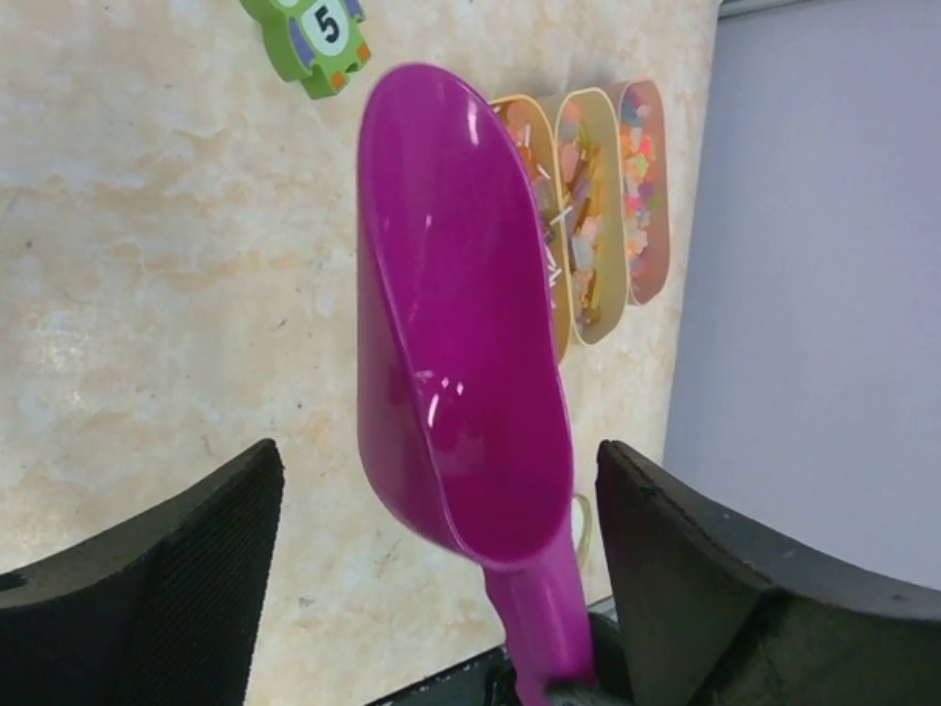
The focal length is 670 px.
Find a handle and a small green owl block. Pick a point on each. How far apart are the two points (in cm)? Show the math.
Handle: at (537, 595), depth ≈ 18.8 cm
Small green owl block: at (317, 48), depth ≈ 31.8 cm
Offset across the image ≈ 23.3 cm
Depth offset = 31.8 − 18.8 = 13.0 cm
Distance = √(offset across the image² + depth offset²) = √(23.3² + 13.0²) = 26.7 cm
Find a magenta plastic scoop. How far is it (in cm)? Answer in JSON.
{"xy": [464, 429], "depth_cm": 16.9}
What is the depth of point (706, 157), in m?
0.856
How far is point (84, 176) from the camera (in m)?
0.260
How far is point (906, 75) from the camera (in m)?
0.727
